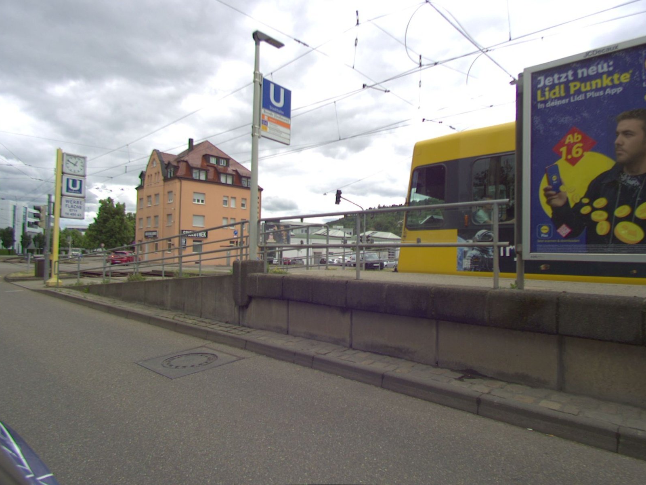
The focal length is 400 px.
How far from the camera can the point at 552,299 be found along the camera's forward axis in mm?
3478

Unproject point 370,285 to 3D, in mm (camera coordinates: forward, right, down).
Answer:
(4846, 578, 506)

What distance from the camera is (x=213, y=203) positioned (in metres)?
59.7

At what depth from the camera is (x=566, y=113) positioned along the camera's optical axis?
370cm

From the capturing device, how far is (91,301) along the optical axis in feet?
31.9

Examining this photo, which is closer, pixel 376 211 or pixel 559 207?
pixel 559 207

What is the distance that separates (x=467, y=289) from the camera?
4077 millimetres

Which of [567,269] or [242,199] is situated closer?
[567,269]

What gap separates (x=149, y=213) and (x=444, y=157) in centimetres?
6168

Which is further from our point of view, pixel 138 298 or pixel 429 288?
pixel 138 298

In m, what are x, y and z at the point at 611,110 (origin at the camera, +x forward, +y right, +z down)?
(3.46, 2.52, -1.12)

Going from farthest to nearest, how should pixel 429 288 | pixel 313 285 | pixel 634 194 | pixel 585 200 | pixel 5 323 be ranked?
pixel 5 323
pixel 313 285
pixel 429 288
pixel 585 200
pixel 634 194

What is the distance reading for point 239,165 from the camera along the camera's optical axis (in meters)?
65.1

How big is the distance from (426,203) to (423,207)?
52 millimetres

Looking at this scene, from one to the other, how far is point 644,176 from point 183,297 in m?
7.34

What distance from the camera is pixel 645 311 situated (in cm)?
307

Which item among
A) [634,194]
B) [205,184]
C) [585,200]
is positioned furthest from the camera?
[205,184]

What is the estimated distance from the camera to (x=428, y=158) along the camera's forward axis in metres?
7.34

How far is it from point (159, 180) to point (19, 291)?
50.9m

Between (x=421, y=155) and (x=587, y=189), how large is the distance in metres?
4.12

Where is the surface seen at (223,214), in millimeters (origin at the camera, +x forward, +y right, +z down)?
(60890, -14845, -4179)

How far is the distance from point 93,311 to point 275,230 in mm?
44253

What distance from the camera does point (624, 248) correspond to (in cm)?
332
